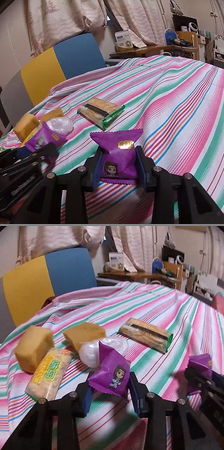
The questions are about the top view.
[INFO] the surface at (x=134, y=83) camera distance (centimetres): 28.0
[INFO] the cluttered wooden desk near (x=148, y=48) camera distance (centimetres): 80.5
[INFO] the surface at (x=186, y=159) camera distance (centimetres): 8.5
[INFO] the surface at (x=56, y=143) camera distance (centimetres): 15.3
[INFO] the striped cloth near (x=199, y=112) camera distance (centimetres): 12.9
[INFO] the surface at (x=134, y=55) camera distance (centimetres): 76.8
